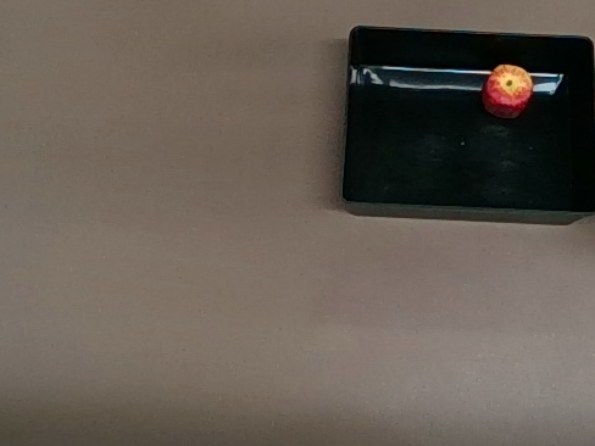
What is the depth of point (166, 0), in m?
1.183
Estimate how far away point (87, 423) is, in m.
0.990
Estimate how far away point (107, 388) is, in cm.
100.2
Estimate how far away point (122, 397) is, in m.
0.999
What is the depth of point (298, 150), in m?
1.105
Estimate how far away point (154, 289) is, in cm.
104.4
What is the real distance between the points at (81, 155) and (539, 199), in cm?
63.4
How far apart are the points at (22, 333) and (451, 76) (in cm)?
67.2
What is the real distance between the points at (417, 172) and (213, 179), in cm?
28.0
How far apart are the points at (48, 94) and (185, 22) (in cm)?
22.0
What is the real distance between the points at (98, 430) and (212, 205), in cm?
31.4
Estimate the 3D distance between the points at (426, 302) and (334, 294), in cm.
12.0
